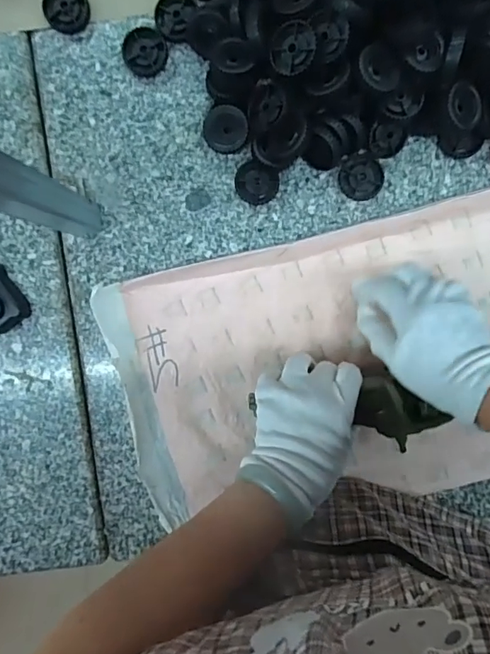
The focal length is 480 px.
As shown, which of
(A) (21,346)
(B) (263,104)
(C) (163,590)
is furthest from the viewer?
(A) (21,346)

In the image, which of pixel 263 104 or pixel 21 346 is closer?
pixel 263 104

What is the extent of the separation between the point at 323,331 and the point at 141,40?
34.5 centimetres

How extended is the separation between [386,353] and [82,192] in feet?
1.125

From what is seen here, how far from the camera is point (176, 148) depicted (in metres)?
0.498

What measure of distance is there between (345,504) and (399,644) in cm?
26.4

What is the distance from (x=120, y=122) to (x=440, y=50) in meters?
0.312

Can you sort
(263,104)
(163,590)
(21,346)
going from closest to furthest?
(163,590)
(263,104)
(21,346)

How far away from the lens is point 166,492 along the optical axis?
514 mm

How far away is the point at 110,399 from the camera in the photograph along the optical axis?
516mm

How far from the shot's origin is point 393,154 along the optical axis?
1.592 feet

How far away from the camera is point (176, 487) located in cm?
51.9

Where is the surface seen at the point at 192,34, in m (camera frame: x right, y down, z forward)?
(-0.051, -0.282, 0.466)

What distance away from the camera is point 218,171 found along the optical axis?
498mm

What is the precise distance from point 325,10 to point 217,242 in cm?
22.8

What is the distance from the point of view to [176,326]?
1.666 ft

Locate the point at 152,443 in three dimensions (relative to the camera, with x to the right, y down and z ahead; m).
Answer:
(-0.098, 0.123, 0.511)

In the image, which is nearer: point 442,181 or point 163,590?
point 163,590

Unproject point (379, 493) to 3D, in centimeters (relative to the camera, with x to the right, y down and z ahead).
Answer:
(13.1, 16.2, 47.1)

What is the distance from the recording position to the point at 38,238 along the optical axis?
0.504 m

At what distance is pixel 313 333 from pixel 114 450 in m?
0.247

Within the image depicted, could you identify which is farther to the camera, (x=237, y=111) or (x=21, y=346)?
(x=21, y=346)

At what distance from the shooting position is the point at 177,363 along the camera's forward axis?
51.0 cm
